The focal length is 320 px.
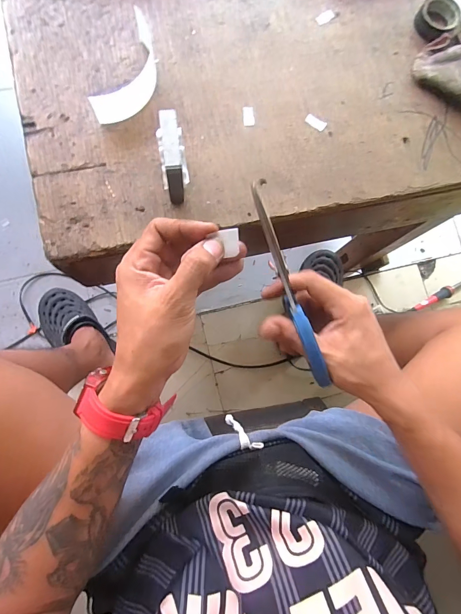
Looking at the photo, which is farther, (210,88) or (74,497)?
(210,88)

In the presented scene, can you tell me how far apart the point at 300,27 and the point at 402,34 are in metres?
0.124

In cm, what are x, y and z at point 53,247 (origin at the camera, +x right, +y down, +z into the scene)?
(-17.3, -5.8, 31.4)

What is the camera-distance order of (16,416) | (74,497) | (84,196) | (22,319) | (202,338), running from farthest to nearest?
(22,319) → (202,338) → (84,196) → (16,416) → (74,497)

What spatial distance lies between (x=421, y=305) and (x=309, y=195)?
0.651m

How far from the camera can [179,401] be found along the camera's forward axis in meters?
0.767

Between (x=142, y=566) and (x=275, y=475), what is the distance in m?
0.164

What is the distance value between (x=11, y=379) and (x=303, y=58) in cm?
45.5

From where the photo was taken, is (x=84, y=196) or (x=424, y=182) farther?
(x=424, y=182)

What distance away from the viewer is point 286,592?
0.872 feet

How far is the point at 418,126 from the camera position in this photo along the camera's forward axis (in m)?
0.379

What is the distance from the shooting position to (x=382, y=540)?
348mm

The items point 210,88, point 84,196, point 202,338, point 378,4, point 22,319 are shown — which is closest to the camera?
point 84,196

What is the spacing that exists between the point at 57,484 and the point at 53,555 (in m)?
0.056

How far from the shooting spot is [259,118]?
0.357m

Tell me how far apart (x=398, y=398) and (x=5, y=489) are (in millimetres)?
360

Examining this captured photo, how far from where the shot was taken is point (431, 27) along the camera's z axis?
386mm

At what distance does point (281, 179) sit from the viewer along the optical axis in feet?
1.137

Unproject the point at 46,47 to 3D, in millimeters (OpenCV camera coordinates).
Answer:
(-194, -274, 343)

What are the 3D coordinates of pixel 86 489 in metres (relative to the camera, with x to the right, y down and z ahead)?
(-0.112, 0.141, 0.247)

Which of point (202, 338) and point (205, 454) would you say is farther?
point (202, 338)

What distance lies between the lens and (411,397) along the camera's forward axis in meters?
0.277

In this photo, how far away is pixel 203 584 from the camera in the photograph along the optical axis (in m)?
0.270
